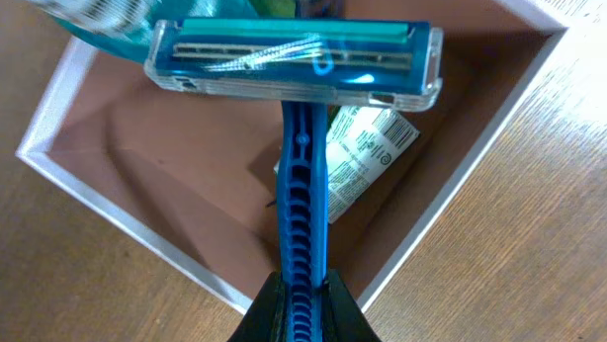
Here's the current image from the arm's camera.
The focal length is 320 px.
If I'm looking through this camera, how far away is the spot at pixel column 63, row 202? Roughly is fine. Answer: It's about 27 centimeters away.
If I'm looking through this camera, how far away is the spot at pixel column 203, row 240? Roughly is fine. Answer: It's about 20 centimeters away.
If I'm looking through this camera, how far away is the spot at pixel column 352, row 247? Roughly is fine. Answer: It's about 24 centimeters away.
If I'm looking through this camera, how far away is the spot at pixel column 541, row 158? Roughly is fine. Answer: It's about 22 centimeters away.
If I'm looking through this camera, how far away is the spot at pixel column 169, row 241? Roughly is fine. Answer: It's about 18 centimeters away.
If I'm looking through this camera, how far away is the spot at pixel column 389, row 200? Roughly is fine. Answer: It's about 23 centimeters away.
